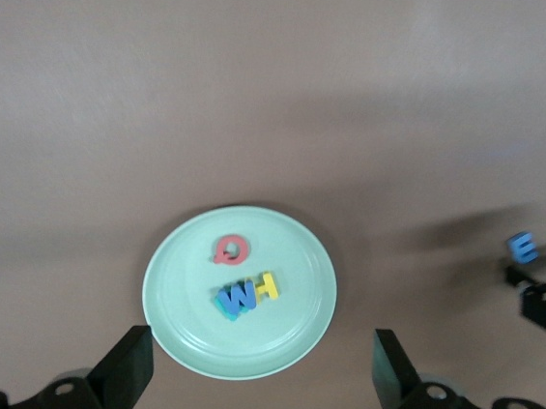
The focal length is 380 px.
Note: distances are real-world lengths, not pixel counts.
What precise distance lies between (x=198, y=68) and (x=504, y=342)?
1.639 ft

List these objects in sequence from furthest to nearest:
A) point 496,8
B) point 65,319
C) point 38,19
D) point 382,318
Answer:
point 382,318 > point 65,319 > point 496,8 > point 38,19

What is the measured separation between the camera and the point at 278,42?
0.352 meters

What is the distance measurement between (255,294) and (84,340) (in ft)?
0.636

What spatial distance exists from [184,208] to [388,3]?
28.3 cm

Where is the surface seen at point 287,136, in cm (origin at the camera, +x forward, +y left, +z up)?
(37.6, -1.5, 6.8)

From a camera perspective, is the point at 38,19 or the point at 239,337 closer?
the point at 38,19

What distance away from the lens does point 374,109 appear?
1.238 feet

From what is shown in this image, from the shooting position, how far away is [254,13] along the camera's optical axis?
0.343 meters

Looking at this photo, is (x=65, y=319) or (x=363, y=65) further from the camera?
(x=65, y=319)

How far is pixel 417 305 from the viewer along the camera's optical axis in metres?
0.445

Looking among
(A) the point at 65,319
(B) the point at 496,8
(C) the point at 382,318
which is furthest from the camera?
(C) the point at 382,318

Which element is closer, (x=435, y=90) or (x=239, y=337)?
(x=435, y=90)

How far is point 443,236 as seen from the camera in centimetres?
42.4

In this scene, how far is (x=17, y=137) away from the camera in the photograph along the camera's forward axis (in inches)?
13.82

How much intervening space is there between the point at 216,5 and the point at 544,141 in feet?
1.241

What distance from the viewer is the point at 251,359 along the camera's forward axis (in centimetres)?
42.6

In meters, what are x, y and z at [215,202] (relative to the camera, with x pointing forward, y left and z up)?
(0.386, 0.059, 0.002)

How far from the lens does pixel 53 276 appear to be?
38.9 cm

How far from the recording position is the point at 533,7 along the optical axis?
1.203 ft

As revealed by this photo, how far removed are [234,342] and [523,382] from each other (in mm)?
403

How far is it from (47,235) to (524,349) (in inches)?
23.26

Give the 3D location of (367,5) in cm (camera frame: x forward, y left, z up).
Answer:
(35.1, -9.0, 18.9)
